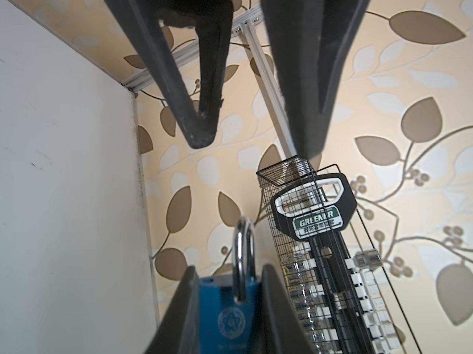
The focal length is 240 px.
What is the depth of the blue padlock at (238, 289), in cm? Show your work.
Actual size ≈ 2.0 cm
Edge pixels: (199, 289), (260, 289)
Apparent size = 260 - 199 = 61 px
Depth = focal length · actual size / apparent size = 240 · 2.0 / 61 = 7.9 cm
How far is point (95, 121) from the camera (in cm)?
58.8
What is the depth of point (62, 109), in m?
0.509
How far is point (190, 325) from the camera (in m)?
0.064
